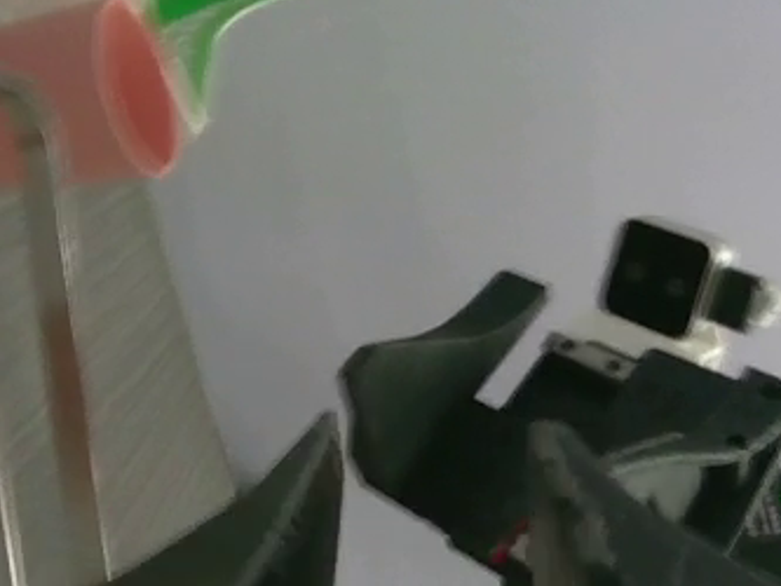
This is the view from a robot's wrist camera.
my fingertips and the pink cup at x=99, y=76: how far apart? 284 mm
